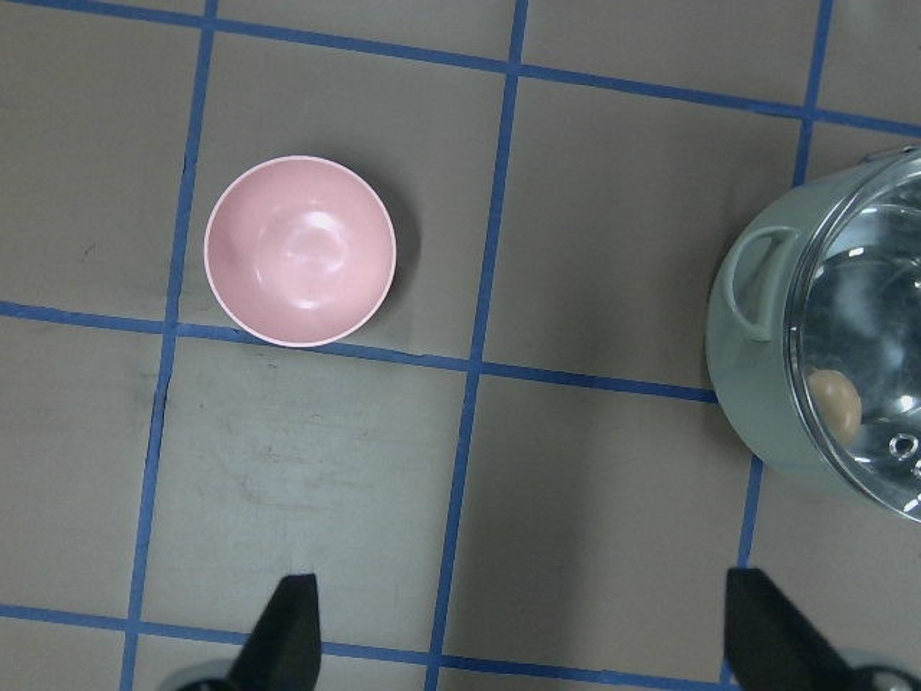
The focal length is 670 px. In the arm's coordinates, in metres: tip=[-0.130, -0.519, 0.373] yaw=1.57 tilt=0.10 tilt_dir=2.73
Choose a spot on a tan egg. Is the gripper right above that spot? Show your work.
Tan egg: at (832, 392)
Where the gripper would land: (461, 414)
Offset right in the picture ≈ 0.280 m
Offset up in the picture ≈ 0.017 m
Picture right, in the arm's axes = (cos(yaw), sin(yaw)) = (cos(1.57), sin(1.57)) = (0.001, 1.000)
Picture up, in the arm's axes = (-sin(yaw), cos(yaw)) = (-1.000, 0.001)
Move = offset right · picture right + offset up · picture up = 0.280 · (0.001, 1.000) + 0.017 · (-1.000, 0.001) = (-0.017, 0.280) m
Goal = tip + move = (-0.130, -0.519) + (-0.017, 0.280) = (-0.147, -0.239) m
Distance to move = √((-0.017)² + 0.280²) = 0.281 m
Lined up (within 0.02 m)? 0.281 ≥ 0.02, so no
